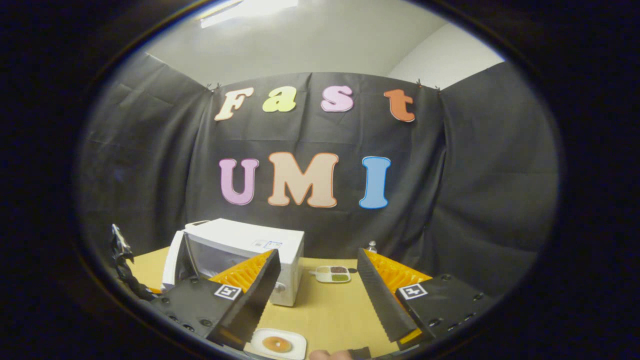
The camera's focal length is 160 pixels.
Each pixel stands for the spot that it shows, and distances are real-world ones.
If I drew a straight line from the spot at (410, 188) to the spot at (366, 179), how long would it be? Round it.
About 25 cm apart.
How much distance separates the camera from the spot at (434, 256)? Round it.
Around 63 cm.
Depth reading at the spot at (291, 161)? Round it.
84 cm or so.
Is the spot at (410, 188) less than 50 cm from the camera?
no
Depth reading at the spot at (361, 240)? Round it.
Looks like 80 cm.
Judge whether the spot at (356, 105) lies more than 180 cm away from the camera.
no
Give the depth of the spot at (366, 179) relative to the camera. Round it.
Looks like 80 cm.
From this vantage point, how far off is the spot at (337, 180)? Round it.
The camera is 82 cm from the spot at (337, 180).
